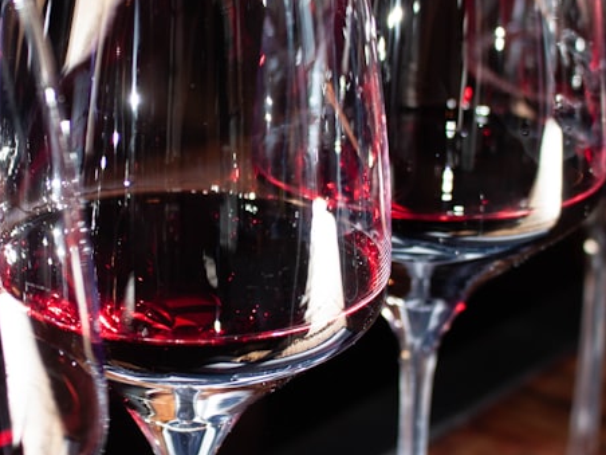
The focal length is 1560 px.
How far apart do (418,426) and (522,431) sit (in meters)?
0.17

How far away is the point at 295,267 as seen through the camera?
41 cm

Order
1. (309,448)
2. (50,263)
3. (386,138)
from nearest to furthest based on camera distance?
(50,263) < (386,138) < (309,448)

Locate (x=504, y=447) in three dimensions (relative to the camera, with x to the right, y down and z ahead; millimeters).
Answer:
(91, 100, 715)

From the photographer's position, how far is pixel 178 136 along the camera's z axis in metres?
0.40

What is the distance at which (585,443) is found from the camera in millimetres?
679

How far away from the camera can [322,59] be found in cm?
40

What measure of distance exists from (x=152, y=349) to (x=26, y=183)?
0.05m

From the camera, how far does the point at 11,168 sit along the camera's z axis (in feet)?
1.25

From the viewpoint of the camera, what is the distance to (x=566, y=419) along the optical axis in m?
0.73

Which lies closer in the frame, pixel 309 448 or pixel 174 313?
pixel 174 313

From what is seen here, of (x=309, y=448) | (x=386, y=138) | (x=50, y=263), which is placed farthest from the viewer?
(x=309, y=448)

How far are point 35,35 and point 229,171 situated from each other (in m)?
0.08

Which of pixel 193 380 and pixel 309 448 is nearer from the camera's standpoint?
pixel 193 380

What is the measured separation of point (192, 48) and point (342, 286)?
75 mm

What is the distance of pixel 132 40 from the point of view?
386mm

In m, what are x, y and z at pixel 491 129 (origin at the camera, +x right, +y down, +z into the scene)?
(0.06, -0.03, 0.49)

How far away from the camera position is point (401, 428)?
563 mm

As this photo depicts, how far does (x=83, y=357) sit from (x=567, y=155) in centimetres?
21

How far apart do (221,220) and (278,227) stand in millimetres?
15

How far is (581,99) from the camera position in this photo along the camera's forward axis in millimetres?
503

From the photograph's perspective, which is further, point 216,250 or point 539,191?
point 539,191

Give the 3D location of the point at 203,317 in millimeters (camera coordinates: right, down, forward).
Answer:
(-26, 23, 400)
